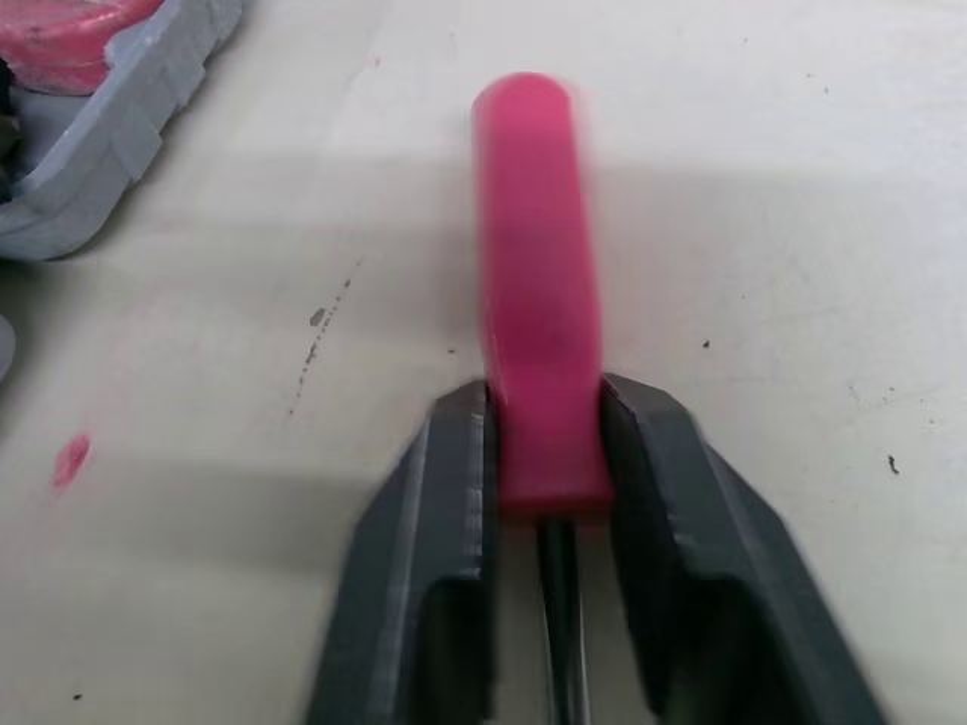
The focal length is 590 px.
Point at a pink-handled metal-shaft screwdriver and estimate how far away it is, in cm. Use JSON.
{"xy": [529, 227], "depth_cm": 10.5}
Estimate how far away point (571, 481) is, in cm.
8.3
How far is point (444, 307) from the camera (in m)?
0.108
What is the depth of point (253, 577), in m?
0.089
